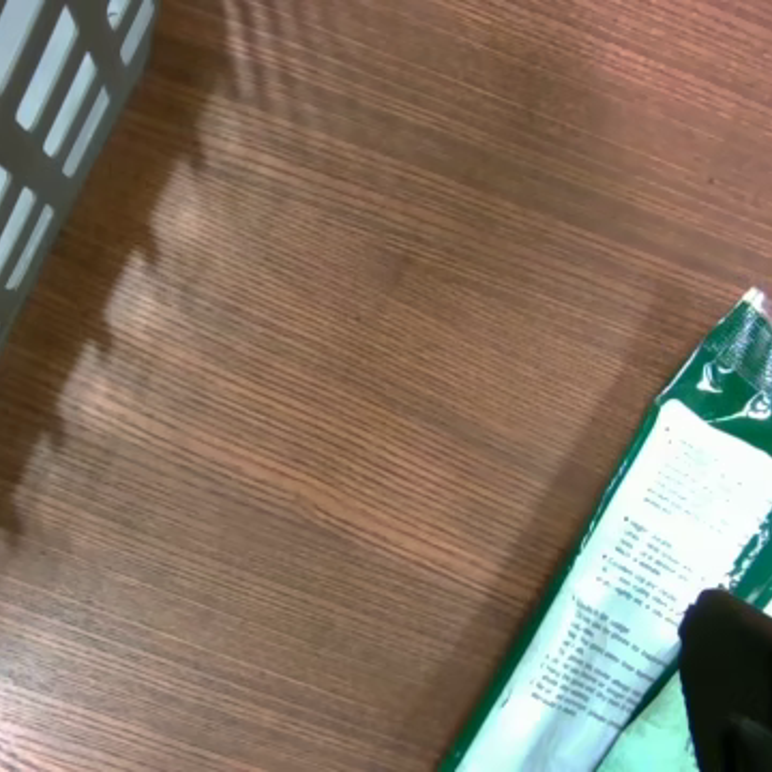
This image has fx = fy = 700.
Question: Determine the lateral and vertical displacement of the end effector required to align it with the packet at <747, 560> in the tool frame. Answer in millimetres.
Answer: right 151 mm and down 91 mm

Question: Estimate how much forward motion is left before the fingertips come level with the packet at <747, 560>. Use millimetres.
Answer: 123 mm

